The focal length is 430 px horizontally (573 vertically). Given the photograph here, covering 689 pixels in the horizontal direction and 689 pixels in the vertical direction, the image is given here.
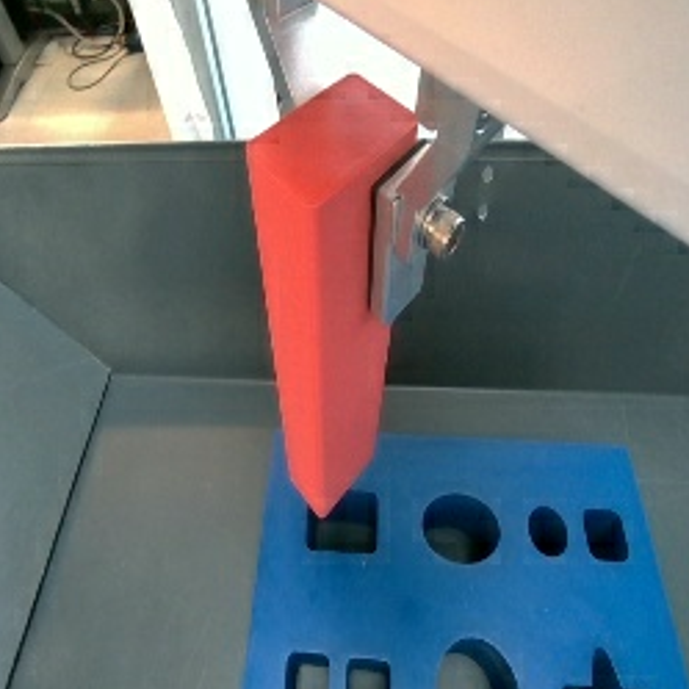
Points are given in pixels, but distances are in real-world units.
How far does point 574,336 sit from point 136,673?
351mm

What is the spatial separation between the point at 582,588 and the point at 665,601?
4.3 cm

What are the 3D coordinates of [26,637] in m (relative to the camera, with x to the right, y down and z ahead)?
(-0.213, 0.148, 0.284)

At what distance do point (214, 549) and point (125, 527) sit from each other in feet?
0.229

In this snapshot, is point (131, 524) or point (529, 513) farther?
point (131, 524)

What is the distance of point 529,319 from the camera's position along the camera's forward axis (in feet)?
1.052

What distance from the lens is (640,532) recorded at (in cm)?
25.3

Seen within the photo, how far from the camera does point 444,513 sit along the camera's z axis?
284mm

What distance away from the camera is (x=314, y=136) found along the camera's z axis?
11.6 centimetres

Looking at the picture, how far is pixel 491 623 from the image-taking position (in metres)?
0.235

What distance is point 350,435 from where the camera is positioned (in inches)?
7.47

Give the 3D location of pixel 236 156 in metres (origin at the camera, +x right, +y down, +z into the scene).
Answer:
(-0.069, -0.090, 0.273)

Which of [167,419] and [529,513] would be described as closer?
[529,513]

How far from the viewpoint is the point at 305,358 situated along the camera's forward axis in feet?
0.474

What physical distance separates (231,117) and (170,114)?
4.6 centimetres

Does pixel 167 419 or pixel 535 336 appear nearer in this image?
pixel 535 336

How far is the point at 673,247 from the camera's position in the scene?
286mm

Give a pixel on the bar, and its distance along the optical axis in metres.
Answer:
(322, 297), 0.125 metres

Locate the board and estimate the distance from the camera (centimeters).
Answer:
(394,585), 24.5 centimeters
